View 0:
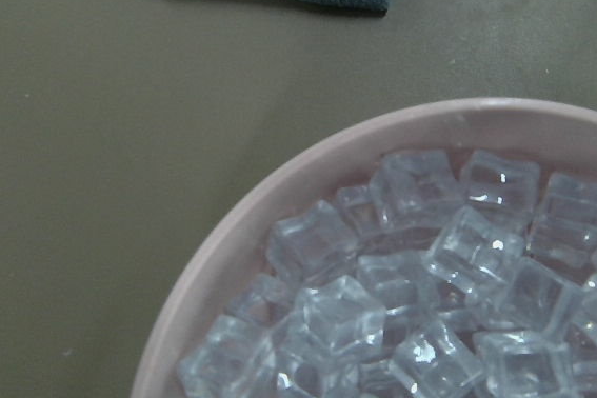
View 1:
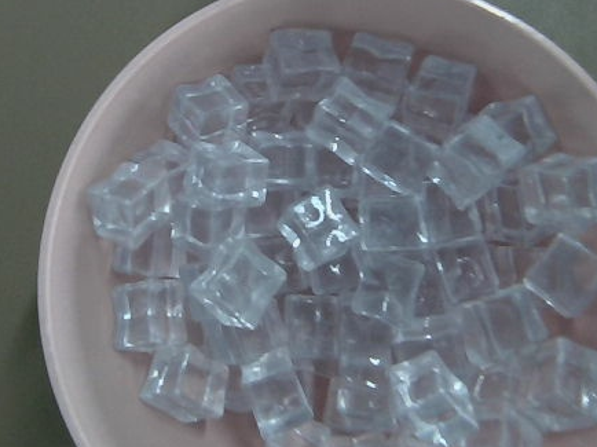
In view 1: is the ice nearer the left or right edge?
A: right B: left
B
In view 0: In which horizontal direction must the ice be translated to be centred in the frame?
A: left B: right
A
